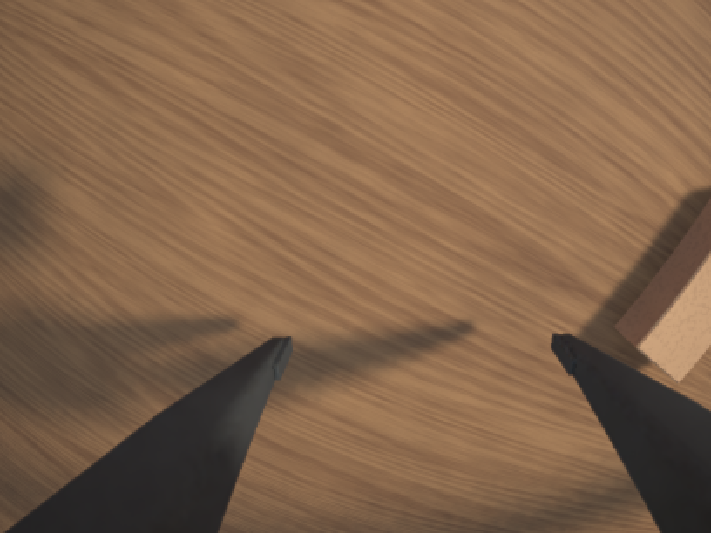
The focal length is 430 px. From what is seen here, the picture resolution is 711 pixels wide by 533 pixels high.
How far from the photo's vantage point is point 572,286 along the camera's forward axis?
0.501ft

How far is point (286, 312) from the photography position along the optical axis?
16.4 centimetres

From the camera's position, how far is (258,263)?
0.520 feet

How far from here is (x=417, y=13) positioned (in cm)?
12.5

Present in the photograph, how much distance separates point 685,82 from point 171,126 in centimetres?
20.0

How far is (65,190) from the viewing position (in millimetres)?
156

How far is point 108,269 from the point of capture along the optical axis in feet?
0.543

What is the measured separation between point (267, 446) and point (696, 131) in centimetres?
23.2

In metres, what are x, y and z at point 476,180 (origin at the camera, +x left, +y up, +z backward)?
(-0.042, 0.030, -0.143)

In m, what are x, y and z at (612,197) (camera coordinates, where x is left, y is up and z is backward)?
(-0.096, 0.024, -0.140)

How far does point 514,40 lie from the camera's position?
0.411ft

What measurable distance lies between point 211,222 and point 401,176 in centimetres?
7.2

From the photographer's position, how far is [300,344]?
0.168 m
